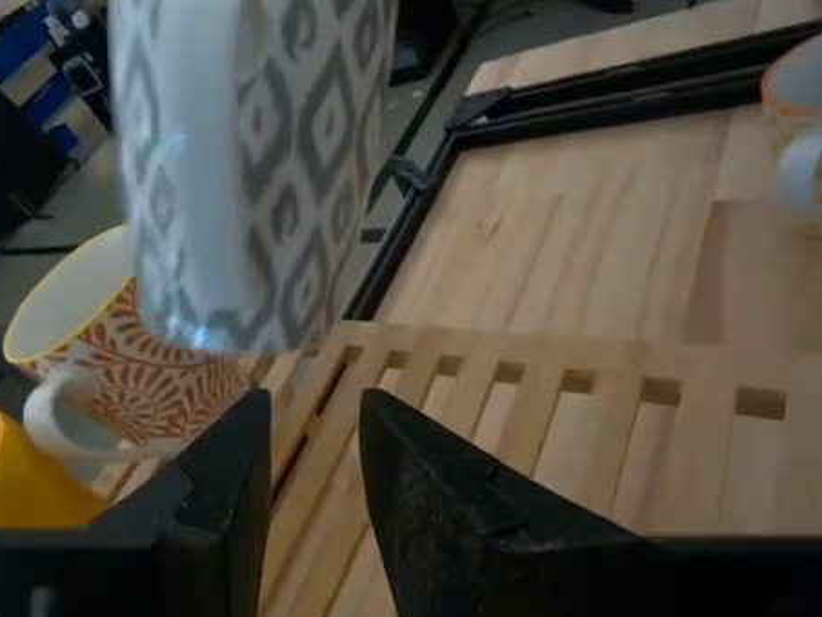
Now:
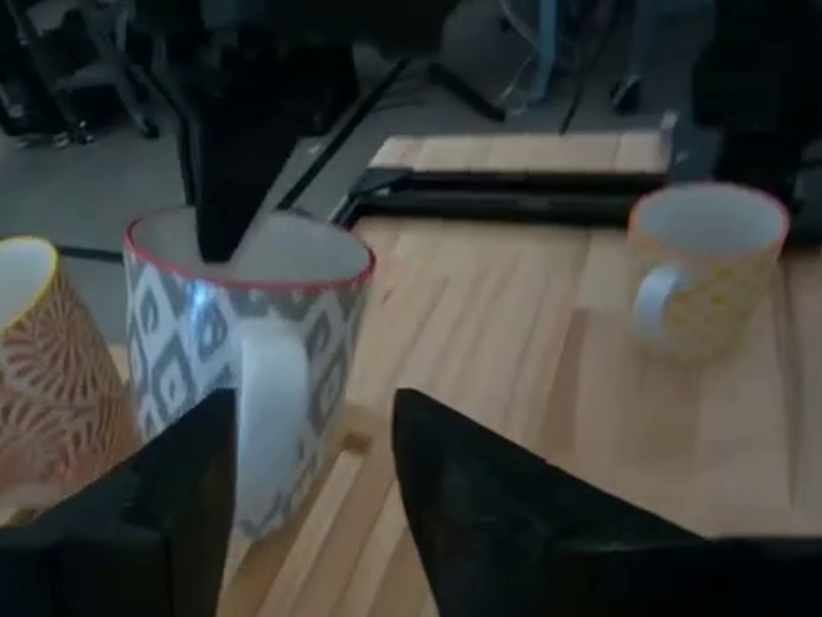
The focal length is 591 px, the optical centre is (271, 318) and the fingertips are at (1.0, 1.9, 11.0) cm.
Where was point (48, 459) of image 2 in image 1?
[168, 414]
